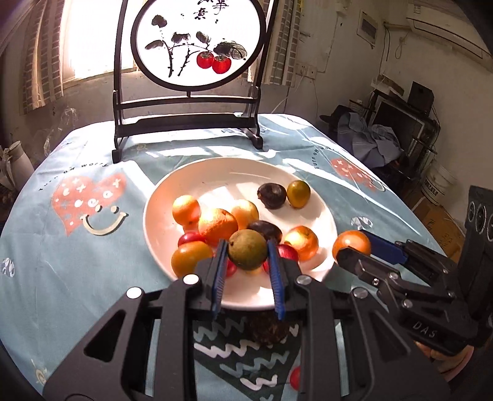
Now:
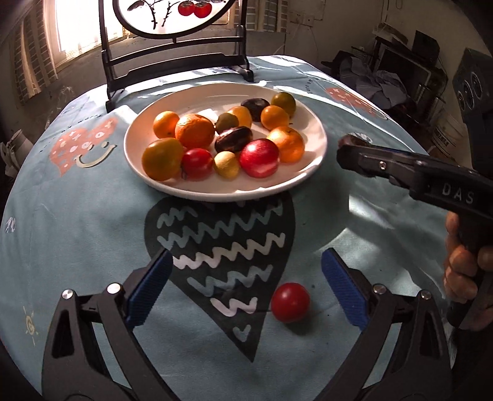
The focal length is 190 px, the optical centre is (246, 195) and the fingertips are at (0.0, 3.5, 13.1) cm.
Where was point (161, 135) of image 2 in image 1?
[182, 223]
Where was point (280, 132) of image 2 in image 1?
[300, 235]
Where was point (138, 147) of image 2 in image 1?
[157, 232]
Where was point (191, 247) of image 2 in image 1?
[220, 339]
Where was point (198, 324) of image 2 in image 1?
[232, 397]
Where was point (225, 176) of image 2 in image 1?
[248, 273]
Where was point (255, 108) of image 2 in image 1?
[272, 196]
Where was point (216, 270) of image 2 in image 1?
[243, 357]
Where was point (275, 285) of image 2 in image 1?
[291, 365]
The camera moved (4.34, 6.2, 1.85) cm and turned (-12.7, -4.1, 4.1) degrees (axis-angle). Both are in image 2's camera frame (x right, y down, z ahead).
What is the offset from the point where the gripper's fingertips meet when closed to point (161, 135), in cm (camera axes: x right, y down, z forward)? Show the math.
Same point in image 1: (182, 223)
Lens distortion: too large to triangulate
Depth by eye: about 21.0 cm
Right of the camera: about -10.5 cm
Down from the camera: about -7.5 cm
Offset = (right, down, depth) - fingertips = (-10.5, -7.5, 21.0) - (0.0, 3.5, 13.1) = (-10.5, -11.0, 7.9) cm
Between the fingers? no
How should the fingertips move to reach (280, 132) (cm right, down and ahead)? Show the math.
Same point in image 1: (300, 235)
Lens distortion: too large to triangulate
Depth by eye: about 19.5 cm
Right of the camera: about 3.7 cm
Down from the camera: about -6.8 cm
Offset = (right, down, depth) - fingertips = (3.7, -6.8, 19.5) - (0.0, 3.5, 13.1) = (3.7, -10.3, 6.4) cm
Between the fingers? no
